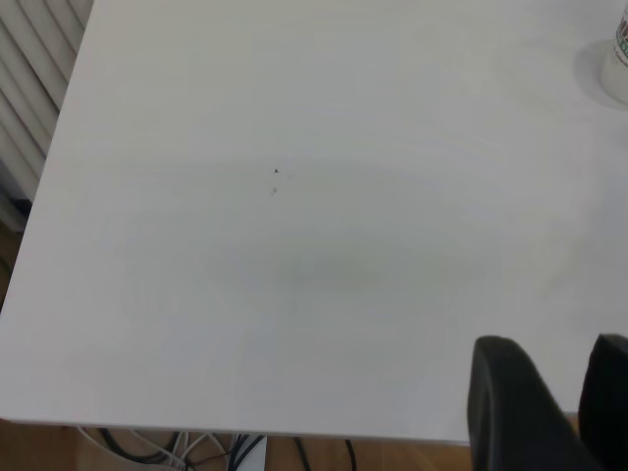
### Please tell me whether the spot at pixel 2,448 or the spot at pixel 168,135 is farther from the camera.
The spot at pixel 2,448.

### Could you estimate how far the spot at pixel 440,141 is from the camera? (in centimeters)
57.2 centimeters.

### How far from the camera would you say the spot at pixel 561,57 is? (in centimeters)
61.7 centimeters.

